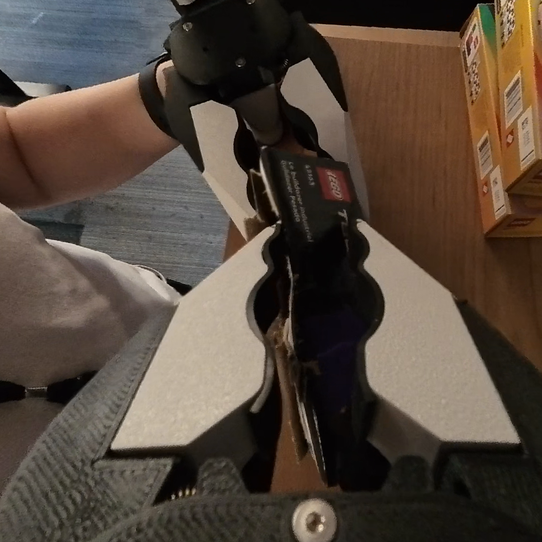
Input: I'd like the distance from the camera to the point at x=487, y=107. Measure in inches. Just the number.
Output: 10.9
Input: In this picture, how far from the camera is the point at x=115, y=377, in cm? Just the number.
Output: 8.1
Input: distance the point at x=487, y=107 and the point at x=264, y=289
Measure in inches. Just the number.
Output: 11.1
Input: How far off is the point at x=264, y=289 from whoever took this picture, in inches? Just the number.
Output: 4.1
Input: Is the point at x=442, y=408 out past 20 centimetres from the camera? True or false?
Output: False.
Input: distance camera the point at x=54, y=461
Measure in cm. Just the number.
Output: 6.7
